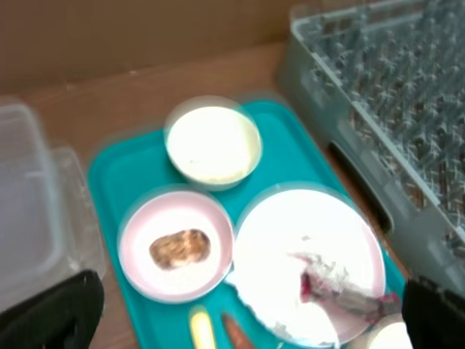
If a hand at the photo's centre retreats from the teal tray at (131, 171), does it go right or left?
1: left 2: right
2
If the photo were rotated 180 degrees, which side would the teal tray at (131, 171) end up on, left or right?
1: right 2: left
1
